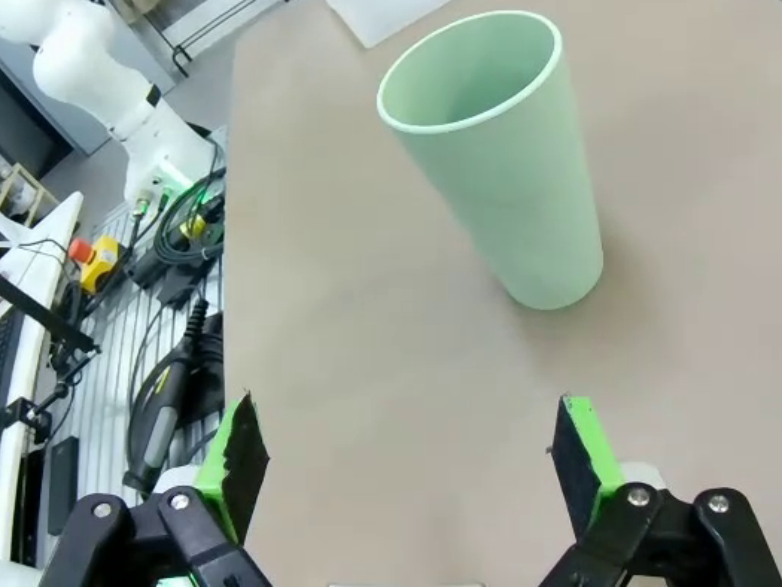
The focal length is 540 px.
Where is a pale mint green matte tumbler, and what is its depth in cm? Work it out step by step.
Location: (531, 222)
Edges: (429, 181), (583, 147)
Span in pixels = √((583 - 429)² + (181 - 147)²) = 158 px
True span ≈ 7.3 cm
Depth = focal length · true span / span in pixels = 540 · 7.3 / 158 = 24.9 cm
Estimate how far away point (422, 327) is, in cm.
35.4
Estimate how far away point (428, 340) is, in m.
0.345
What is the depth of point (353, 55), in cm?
65.0
